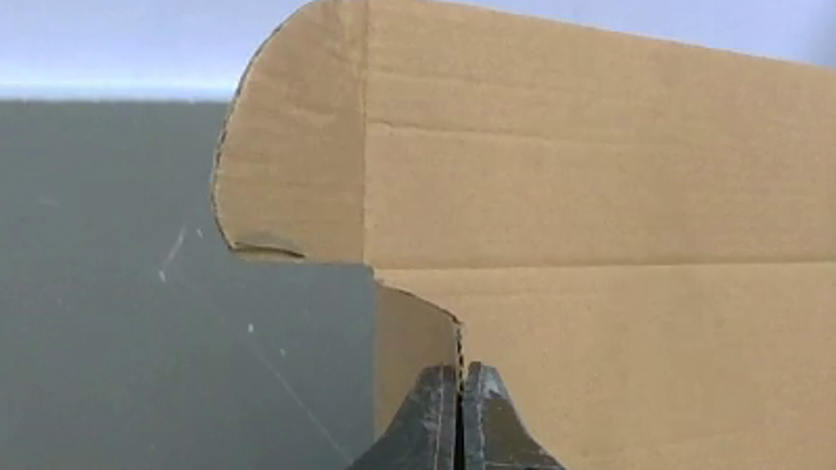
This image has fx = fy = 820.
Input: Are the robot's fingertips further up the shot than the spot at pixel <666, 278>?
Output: no
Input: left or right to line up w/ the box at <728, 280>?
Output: right
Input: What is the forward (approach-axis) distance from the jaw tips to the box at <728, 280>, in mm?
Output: approx. 71 mm
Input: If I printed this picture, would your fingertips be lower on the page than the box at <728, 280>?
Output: yes
